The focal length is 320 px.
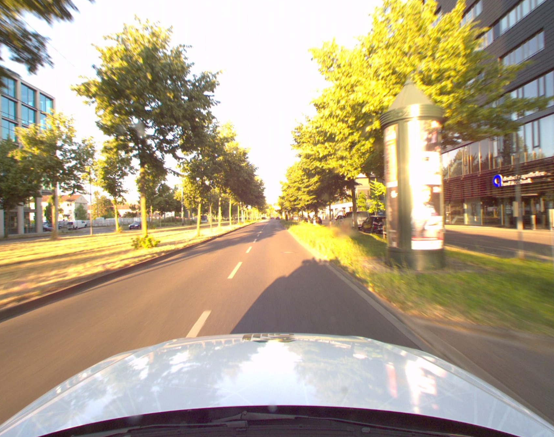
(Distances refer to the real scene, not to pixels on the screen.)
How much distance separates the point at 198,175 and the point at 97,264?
1355 centimetres

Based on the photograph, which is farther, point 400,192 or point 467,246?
point 467,246

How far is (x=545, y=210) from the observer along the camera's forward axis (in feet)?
77.4

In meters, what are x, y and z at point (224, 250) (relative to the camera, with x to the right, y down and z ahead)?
(-2.53, 1.49, 15.07)

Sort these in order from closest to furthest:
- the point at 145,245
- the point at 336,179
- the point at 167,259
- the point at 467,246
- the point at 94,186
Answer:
the point at 167,259 < the point at 145,245 < the point at 467,246 < the point at 336,179 < the point at 94,186

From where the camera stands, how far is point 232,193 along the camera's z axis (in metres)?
45.9

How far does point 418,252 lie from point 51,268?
10296 millimetres

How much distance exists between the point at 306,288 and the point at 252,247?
398 inches

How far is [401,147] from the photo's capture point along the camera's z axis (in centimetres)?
877

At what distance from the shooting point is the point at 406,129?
8.69m

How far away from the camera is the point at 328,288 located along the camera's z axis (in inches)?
263

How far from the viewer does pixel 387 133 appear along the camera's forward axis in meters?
9.15

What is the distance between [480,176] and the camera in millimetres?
30097

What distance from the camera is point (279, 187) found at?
42.9 m

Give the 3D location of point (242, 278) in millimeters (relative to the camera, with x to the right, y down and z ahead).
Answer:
(-881, 1490, 7947)

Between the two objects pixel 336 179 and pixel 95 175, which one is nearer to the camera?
pixel 336 179

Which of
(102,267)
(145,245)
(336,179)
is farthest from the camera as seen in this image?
(336,179)

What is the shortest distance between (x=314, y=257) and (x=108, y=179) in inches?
1100

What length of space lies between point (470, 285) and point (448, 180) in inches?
1292

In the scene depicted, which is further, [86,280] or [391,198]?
[391,198]

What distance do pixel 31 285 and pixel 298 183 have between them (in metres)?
36.8

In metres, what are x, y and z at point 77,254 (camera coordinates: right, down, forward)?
(-8.54, 1.51, 13.16)

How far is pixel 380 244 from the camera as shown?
16.7 meters
